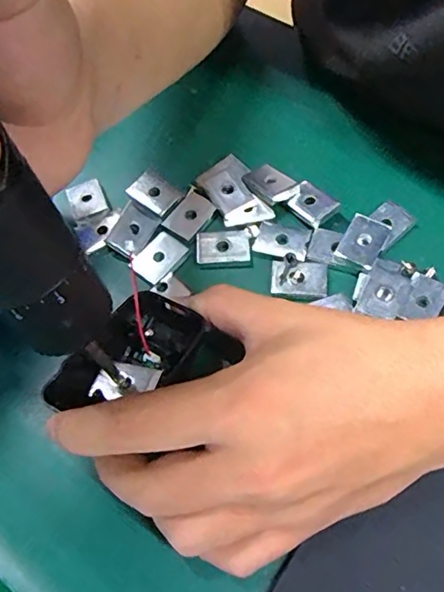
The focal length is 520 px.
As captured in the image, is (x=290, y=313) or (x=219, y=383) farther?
(x=290, y=313)

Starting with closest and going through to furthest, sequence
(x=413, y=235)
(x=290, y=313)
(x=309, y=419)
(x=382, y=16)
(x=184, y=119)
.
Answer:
(x=309, y=419) < (x=290, y=313) < (x=382, y=16) < (x=413, y=235) < (x=184, y=119)

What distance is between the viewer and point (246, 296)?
22.4cm

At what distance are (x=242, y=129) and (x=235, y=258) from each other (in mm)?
94

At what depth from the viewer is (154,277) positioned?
0.894 ft

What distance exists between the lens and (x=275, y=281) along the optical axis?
0.26 meters

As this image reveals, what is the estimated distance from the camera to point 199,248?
278mm

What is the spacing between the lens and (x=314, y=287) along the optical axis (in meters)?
0.26

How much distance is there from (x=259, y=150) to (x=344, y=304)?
112 millimetres

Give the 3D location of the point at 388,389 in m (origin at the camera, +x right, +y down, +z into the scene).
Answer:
(0.058, 0.033, 0.181)

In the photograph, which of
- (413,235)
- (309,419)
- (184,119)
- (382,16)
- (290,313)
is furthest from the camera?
(184,119)

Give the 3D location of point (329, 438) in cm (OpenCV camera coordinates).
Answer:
(3.6, 4.8, 17.5)

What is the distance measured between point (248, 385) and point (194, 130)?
193 millimetres

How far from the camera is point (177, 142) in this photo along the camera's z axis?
0.31 metres

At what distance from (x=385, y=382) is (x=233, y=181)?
0.491 ft

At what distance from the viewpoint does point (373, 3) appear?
0.783ft

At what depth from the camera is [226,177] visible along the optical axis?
28.9 centimetres

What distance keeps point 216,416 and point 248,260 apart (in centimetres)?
11.7

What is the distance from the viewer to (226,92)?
0.33m

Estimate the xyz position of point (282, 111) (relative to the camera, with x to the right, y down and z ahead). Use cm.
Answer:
(3.7, -11.3, 32.2)

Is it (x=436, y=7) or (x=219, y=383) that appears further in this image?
(x=436, y=7)

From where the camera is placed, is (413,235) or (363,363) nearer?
(363,363)

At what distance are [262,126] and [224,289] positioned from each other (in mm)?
136
